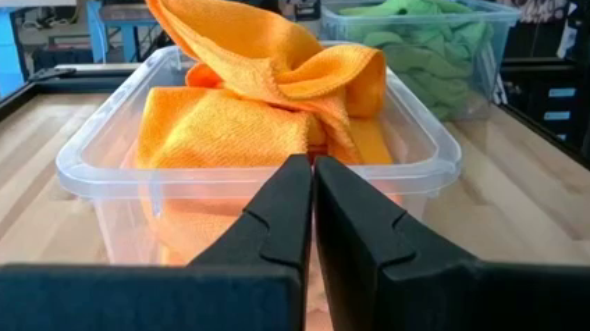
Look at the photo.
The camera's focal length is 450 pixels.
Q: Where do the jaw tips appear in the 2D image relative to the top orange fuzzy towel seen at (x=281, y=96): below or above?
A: The jaw tips appear below the top orange fuzzy towel seen at (x=281, y=96) in the 2D image.
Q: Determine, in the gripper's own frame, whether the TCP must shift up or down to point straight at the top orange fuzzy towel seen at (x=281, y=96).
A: To aim directly at the top orange fuzzy towel seen at (x=281, y=96), the end effector must shift, in its own frame, down.
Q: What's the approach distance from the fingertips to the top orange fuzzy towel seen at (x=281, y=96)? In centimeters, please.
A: For the fingertips to be even with the top orange fuzzy towel seen at (x=281, y=96), the arm must advance 11.7 centimeters.
